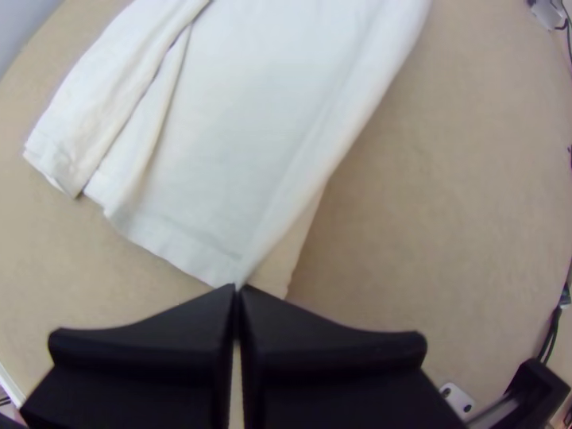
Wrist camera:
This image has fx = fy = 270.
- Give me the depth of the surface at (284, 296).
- It's roughly 160 millimetres from the lens.
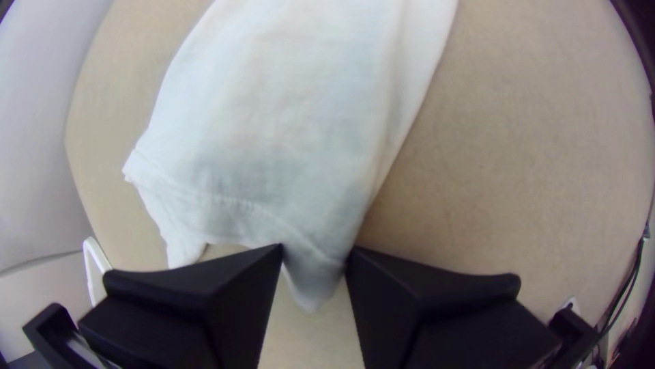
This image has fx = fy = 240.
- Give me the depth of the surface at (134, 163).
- It's roughly 135 millimetres from the lens.
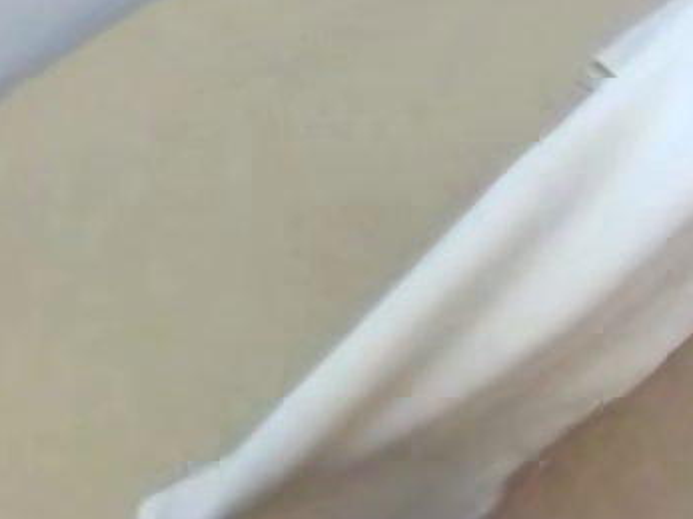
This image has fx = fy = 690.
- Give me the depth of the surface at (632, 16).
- It's roughly 411 millimetres from the lens.
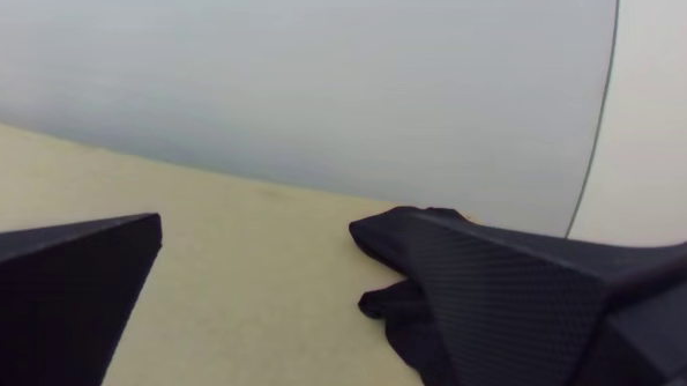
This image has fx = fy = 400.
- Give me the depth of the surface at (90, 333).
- It's roughly 66 millimetres from the lens.
